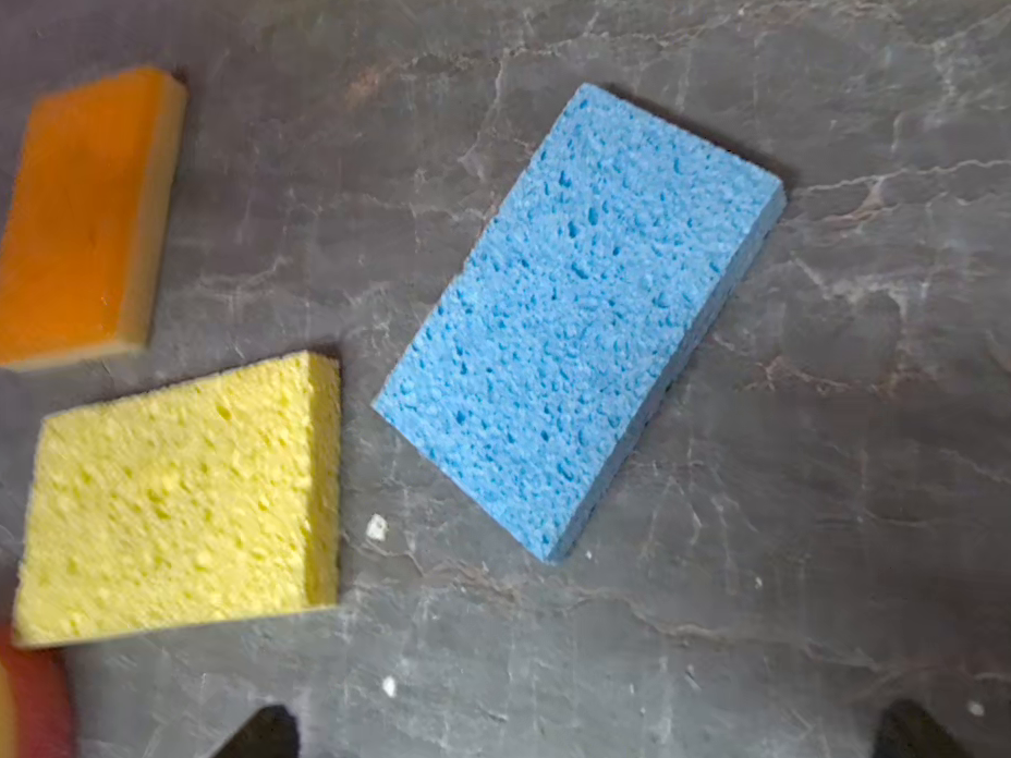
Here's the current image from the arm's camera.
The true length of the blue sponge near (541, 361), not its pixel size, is 11.9 centimeters.
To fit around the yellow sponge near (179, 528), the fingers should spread 7.7 centimeters.
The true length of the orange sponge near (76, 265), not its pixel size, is 11.7 centimeters.
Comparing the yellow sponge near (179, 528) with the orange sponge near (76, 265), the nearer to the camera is the yellow sponge.
